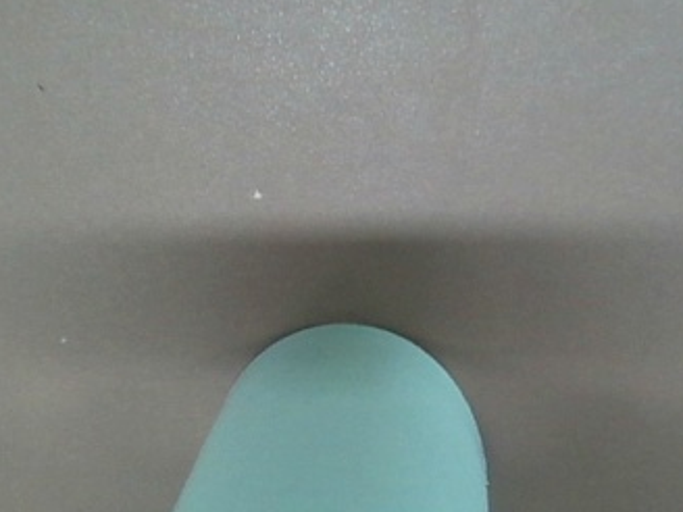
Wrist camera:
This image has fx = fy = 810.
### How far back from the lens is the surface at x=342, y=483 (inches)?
Maybe 5.0 inches.

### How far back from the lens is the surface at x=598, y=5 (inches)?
Maybe 6.8 inches.

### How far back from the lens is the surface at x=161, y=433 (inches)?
Maybe 7.6 inches.

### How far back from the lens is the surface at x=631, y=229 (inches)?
Maybe 7.0 inches.

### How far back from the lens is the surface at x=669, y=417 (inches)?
Maybe 7.1 inches.

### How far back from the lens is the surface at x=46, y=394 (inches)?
Maybe 7.7 inches.

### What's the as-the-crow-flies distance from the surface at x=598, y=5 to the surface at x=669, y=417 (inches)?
That's roughly 3.7 inches.

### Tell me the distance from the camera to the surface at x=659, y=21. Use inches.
About 6.8 inches from the camera.

